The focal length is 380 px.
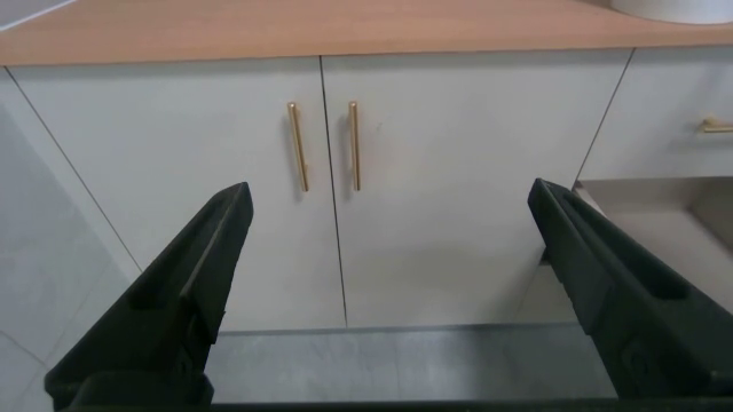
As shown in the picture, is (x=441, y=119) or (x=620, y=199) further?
(x=620, y=199)

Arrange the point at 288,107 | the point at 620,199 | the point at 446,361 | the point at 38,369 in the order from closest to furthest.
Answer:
the point at 288,107 < the point at 38,369 < the point at 620,199 < the point at 446,361

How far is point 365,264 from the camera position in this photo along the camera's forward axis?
26.23 inches

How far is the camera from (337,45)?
396 millimetres

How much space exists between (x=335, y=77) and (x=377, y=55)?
5.3 cm

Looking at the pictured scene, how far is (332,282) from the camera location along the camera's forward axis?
70.0 centimetres

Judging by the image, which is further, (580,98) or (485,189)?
(485,189)

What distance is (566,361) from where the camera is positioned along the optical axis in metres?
0.86

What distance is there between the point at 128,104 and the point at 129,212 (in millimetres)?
191

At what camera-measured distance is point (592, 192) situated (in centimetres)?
70.1

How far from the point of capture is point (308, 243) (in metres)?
0.62

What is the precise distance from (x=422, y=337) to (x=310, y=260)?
41.7 cm

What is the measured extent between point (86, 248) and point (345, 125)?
452 millimetres

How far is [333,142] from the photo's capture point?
0.49 m

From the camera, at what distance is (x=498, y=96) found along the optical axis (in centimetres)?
44.9

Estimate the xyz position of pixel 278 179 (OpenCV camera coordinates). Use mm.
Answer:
(-120, -43, 526)

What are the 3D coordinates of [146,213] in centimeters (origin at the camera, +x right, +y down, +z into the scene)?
(-32.9, 0.6, 56.5)

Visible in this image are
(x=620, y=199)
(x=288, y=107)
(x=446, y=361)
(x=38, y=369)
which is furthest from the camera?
(x=446, y=361)

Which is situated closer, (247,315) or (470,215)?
(470,215)

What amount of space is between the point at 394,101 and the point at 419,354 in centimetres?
65.0

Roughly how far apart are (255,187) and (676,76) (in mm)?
547

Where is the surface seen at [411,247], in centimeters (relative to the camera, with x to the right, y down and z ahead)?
(8.0, 6.5, 63.7)

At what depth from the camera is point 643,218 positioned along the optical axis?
27.69 inches
